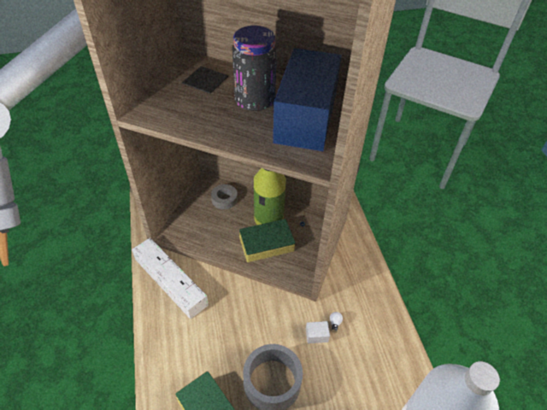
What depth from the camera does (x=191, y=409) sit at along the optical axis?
714mm

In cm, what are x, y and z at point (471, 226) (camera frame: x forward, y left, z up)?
(218.5, -92.8, -10.2)

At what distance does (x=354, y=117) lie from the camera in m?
0.585

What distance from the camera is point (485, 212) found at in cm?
224.6

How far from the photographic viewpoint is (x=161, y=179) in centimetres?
90.8

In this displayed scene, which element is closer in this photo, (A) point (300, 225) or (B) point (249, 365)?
(B) point (249, 365)

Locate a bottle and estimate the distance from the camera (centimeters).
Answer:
[268,196], 90.1 centimeters

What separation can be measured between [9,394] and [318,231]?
136.8 centimetres

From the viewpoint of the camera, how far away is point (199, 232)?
3.182ft

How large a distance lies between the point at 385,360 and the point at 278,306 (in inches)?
8.36

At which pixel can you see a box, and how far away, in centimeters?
(306, 99), 63.5 centimeters

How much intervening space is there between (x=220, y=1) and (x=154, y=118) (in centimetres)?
21.8

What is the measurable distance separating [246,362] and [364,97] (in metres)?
0.452

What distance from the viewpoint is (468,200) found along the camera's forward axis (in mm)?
2294

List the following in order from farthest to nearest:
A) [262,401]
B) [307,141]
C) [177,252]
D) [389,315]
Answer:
[177,252]
[389,315]
[262,401]
[307,141]

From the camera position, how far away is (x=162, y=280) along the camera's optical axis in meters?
0.864

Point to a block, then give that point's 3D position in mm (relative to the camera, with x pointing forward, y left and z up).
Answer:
(317, 332), at (815, -77, -223)

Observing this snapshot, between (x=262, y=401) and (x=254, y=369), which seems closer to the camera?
(x=262, y=401)

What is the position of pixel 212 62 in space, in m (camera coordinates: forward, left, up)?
(0.822, 0.108, 0.251)

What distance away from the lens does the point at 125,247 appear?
2.066 metres
